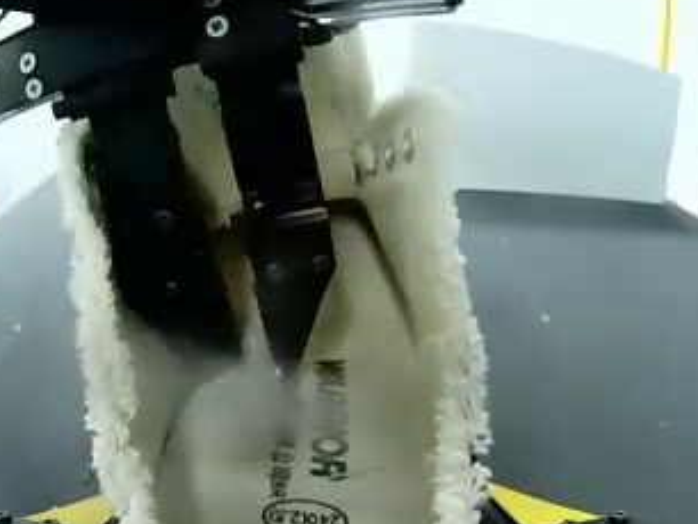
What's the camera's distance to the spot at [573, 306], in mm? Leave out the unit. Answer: 227
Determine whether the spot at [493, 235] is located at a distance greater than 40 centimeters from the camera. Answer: No
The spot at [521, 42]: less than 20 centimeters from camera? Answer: No
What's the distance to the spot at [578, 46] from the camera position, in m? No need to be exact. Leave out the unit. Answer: 0.35
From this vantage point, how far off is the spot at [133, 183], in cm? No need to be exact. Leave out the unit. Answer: 10
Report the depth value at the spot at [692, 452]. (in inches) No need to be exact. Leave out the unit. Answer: 5
